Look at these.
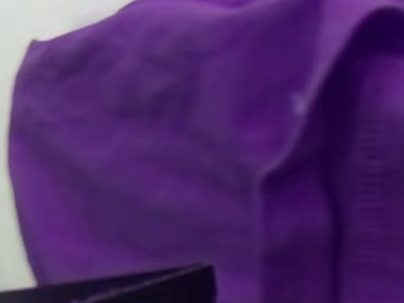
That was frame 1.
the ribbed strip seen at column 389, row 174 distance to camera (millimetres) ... 93
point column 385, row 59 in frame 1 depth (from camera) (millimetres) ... 94
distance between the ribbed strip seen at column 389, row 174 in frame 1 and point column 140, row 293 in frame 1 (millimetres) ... 57
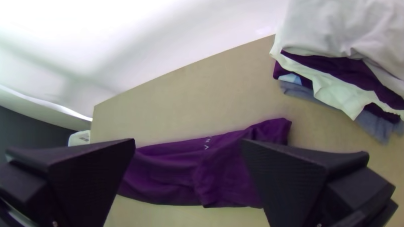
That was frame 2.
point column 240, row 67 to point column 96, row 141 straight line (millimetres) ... 710
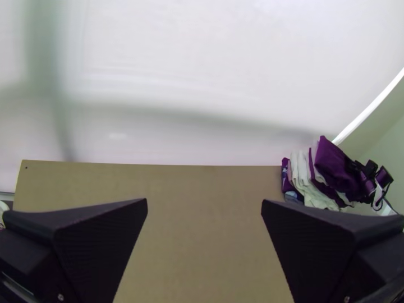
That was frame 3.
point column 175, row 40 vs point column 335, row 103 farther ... point column 335, row 103
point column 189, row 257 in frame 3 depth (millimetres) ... 424
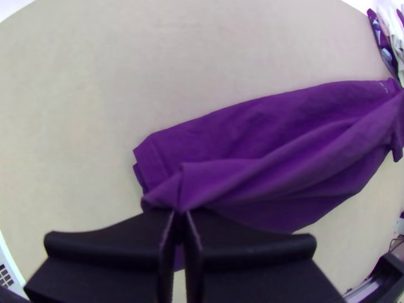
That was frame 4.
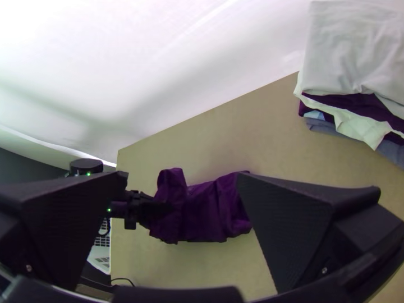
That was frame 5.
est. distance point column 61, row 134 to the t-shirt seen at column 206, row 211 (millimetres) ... 891
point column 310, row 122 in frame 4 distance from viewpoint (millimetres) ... 203
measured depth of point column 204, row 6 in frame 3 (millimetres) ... 290
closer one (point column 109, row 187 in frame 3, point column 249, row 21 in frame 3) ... point column 249, row 21 in frame 3
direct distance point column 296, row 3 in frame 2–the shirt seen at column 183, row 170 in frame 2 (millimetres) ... 415
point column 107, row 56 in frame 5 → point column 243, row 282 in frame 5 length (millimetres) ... 697
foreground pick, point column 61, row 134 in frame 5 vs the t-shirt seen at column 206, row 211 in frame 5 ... t-shirt seen at column 206, row 211 in frame 5
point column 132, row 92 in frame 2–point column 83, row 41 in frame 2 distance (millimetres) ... 278
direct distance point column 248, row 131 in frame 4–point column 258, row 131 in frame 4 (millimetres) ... 11
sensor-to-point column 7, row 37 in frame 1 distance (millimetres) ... 457
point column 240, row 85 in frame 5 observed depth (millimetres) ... 570
